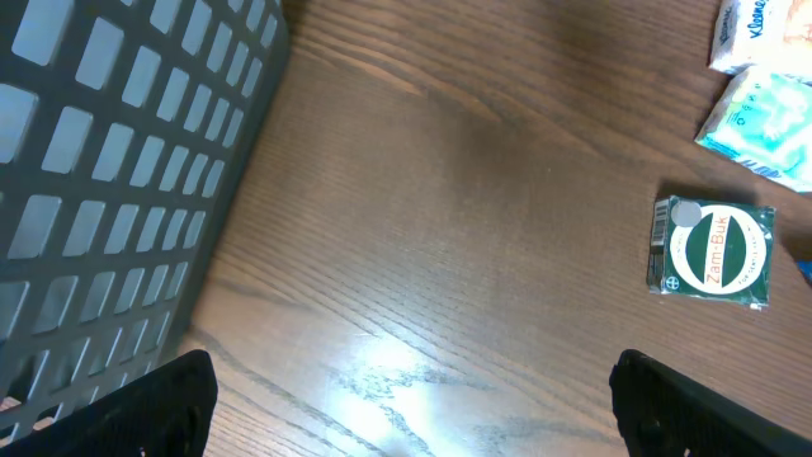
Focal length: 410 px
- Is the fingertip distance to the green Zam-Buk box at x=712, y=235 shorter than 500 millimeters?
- yes
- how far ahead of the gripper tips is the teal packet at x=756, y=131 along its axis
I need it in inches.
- 7.2 inches
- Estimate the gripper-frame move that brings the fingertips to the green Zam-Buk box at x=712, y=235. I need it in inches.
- right: 7.5 inches, down: 1.7 inches, forward: 6.2 inches
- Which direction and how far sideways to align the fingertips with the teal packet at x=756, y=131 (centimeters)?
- right: 21.6 centimeters
